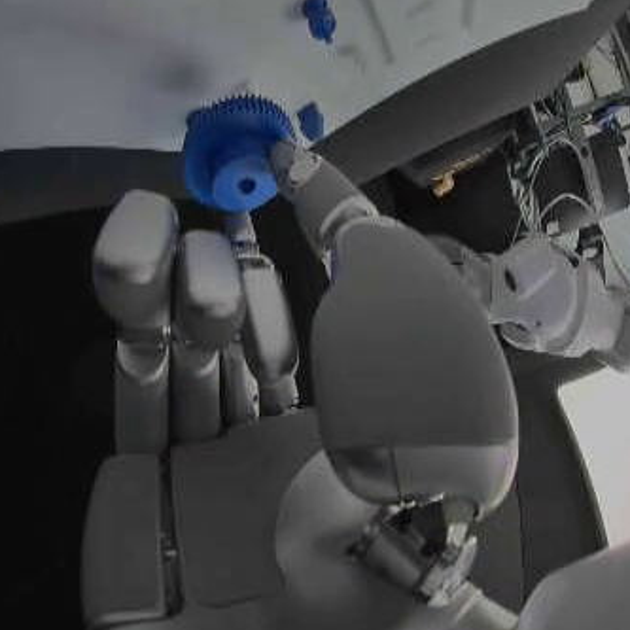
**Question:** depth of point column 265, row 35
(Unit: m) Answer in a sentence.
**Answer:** That's 0.096 metres.

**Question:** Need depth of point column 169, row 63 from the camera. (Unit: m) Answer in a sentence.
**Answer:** Its depth is about 0.086 metres.

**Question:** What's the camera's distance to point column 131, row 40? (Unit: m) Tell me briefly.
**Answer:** Around 0.063 metres.

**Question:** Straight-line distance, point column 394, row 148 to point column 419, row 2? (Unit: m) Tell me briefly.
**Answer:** approx 0.365 metres

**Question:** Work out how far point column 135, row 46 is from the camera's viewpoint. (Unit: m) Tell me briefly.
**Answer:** 0.067 metres from the camera.

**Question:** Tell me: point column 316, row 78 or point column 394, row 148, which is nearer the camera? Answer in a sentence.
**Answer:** Point column 316, row 78 is nearer.

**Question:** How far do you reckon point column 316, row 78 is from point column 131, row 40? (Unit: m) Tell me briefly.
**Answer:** roughly 0.127 metres

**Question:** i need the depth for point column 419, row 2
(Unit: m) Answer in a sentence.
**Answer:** Point column 419, row 2 sits about 0.092 metres away.

